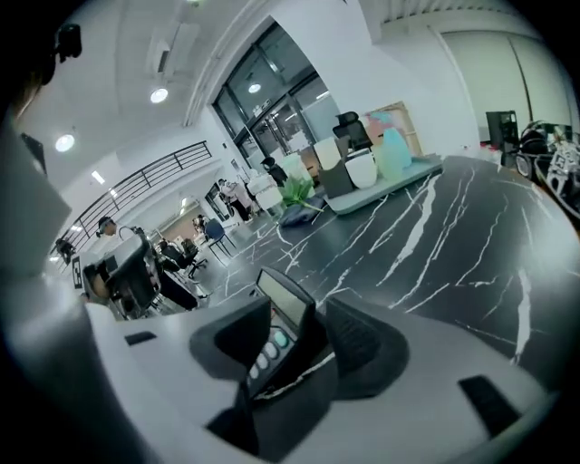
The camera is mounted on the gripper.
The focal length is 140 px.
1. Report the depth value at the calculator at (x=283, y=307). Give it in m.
Close to 0.126 metres.
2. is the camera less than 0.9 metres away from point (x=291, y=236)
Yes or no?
yes
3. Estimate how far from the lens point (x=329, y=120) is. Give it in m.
It's 2.483 metres away.
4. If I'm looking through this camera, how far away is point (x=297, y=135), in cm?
Roughly 304.6 centimetres.
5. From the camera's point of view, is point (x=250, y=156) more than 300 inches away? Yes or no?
no
